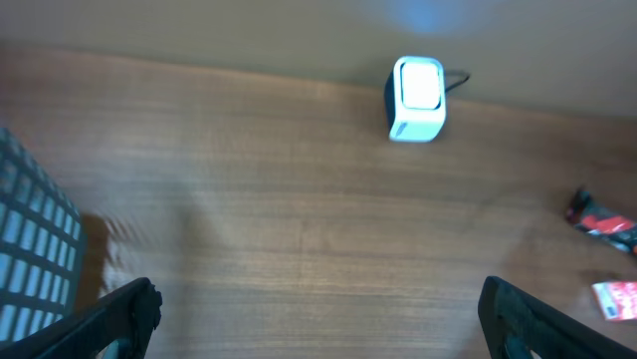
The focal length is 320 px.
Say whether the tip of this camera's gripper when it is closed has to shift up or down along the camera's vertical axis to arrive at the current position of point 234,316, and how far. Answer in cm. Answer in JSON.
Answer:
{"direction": "down", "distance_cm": 14.1}

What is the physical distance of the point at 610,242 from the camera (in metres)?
0.54

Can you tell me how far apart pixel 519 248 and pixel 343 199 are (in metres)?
0.29

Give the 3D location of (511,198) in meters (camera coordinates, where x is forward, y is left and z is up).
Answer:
(0.558, -0.334, -0.033)

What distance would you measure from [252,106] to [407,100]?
265 mm

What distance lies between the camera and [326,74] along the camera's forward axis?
61.7 cm

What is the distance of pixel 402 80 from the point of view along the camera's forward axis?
1.761 feet

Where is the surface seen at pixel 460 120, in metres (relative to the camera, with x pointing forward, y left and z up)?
(0.625, -0.274, 0.116)

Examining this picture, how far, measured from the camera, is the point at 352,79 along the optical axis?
2.053ft

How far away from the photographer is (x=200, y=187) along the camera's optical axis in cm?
48.3

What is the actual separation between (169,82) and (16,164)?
32.8cm

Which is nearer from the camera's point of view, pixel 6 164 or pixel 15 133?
pixel 6 164

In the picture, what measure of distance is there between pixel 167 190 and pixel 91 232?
0.359ft

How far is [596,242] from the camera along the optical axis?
1.783ft

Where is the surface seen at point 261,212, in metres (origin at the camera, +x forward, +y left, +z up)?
(0.479, 0.086, -0.049)

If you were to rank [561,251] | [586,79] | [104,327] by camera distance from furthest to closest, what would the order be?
1. [586,79]
2. [561,251]
3. [104,327]

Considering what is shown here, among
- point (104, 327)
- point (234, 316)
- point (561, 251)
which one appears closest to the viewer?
point (104, 327)

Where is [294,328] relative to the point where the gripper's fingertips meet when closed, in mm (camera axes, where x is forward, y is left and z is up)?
(320, 32, -157)

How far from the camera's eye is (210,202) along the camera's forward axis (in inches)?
18.70

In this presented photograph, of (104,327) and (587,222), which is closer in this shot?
(104,327)

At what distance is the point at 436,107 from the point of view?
54.0 centimetres

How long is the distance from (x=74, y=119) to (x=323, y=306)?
48.0 cm

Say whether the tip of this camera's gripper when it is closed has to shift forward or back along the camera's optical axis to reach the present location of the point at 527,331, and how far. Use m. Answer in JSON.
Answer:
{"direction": "back", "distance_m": 0.022}

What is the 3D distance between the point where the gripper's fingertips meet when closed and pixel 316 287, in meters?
0.36

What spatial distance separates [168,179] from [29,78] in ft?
1.00

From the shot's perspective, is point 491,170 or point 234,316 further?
point 491,170

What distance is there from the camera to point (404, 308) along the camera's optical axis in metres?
0.45
